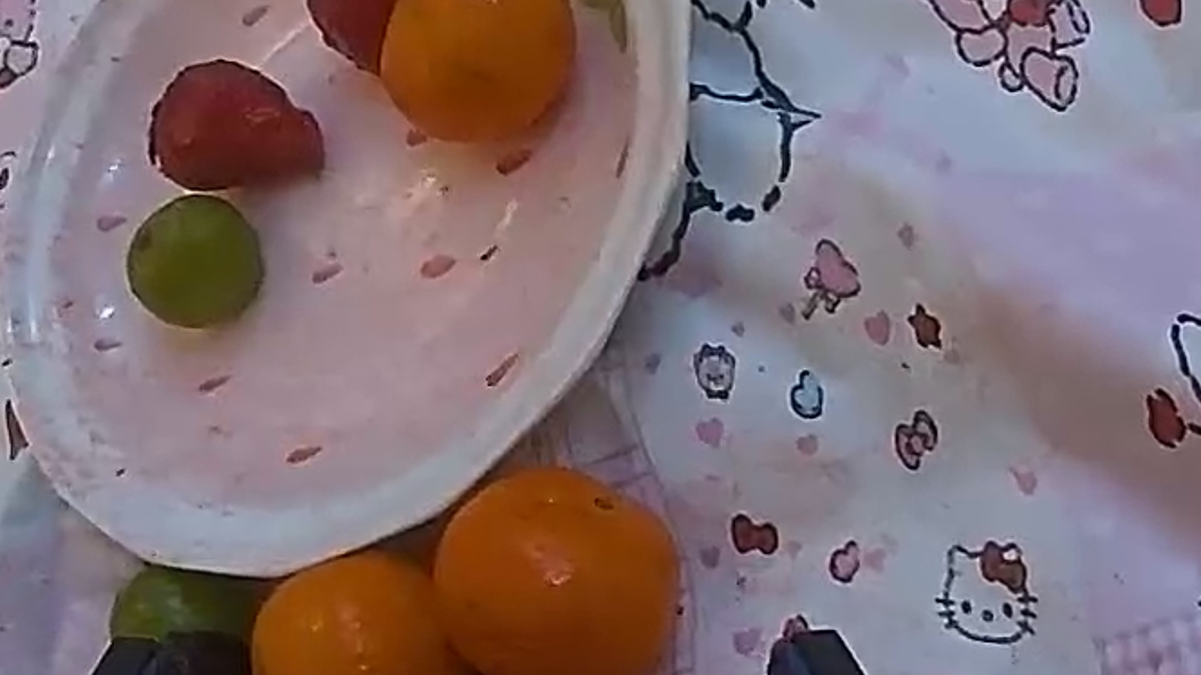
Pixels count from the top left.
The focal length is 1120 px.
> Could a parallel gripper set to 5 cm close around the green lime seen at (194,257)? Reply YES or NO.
YES
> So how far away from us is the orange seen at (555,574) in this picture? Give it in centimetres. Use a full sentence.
Measured from the camera, the orange seen at (555,574) is 18.3 cm away.
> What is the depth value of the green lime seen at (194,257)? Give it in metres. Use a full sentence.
The green lime seen at (194,257) has a depth from the camera of 0.262 m.
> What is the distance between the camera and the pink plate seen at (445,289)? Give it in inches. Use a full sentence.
The depth of the pink plate seen at (445,289) is 9.8 in.
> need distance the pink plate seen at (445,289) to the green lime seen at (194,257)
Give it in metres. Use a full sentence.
Measured in 3D, the distance from the pink plate seen at (445,289) to the green lime seen at (194,257) is 0.063 m.
